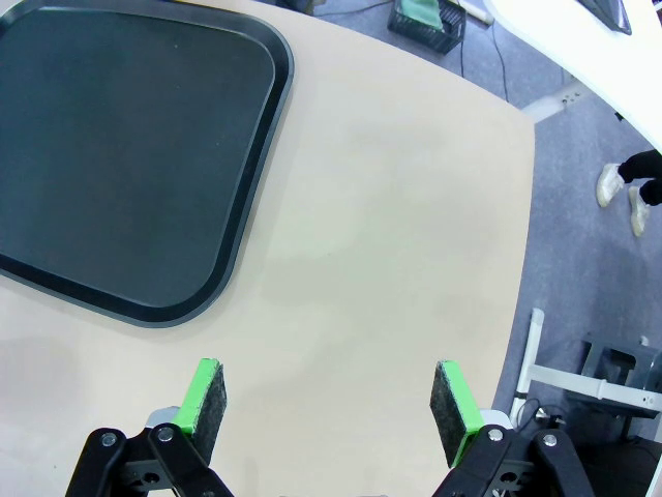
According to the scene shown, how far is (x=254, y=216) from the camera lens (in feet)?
0.929

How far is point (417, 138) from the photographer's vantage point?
0.324 meters

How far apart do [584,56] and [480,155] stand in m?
0.326

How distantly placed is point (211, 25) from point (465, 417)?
345mm

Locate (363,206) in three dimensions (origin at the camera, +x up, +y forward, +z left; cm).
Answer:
(4.1, 30.6, -2.6)

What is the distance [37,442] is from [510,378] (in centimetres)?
143.2

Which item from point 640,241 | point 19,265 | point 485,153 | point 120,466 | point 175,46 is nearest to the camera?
point 120,466

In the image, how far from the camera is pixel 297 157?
0.967 feet

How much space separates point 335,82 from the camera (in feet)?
1.010

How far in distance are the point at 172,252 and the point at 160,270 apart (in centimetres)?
1.6

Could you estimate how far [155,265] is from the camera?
0.844ft

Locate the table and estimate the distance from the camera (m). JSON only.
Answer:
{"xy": [393, 229], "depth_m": 0.311}

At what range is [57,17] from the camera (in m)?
0.240

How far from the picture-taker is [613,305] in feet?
4.709

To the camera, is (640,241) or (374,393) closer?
(374,393)

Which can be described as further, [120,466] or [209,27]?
[209,27]

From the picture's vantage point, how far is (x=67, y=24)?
0.799 feet

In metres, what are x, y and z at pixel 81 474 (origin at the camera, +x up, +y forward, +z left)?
(-0.051, 0.062, 0.059)
